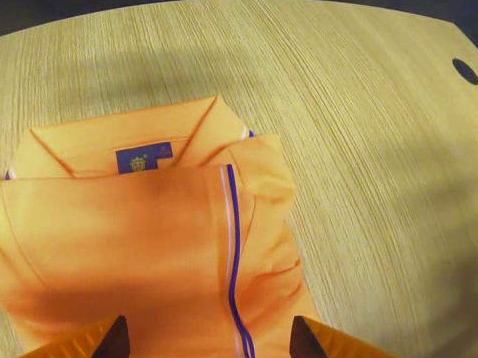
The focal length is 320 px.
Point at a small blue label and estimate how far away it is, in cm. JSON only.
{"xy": [142, 158], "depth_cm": 22.8}
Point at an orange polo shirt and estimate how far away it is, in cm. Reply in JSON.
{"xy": [130, 256], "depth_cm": 18.8}
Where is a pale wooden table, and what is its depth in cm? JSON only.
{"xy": [429, 207], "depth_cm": 24.8}
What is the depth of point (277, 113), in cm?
26.5
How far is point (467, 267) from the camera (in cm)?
23.2
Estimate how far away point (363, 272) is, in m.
0.220
